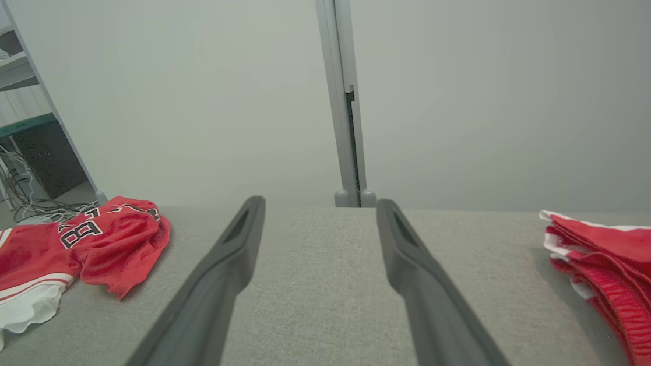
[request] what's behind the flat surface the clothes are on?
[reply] pale partition panels
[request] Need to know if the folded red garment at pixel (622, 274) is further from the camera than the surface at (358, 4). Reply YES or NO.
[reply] NO
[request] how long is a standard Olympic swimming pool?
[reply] A standard Olympic pool is 50 metres long.
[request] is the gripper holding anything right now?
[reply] No, there's nothing between its fingers.
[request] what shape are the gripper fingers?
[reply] long and narrow
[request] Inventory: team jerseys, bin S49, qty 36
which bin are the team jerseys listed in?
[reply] S49
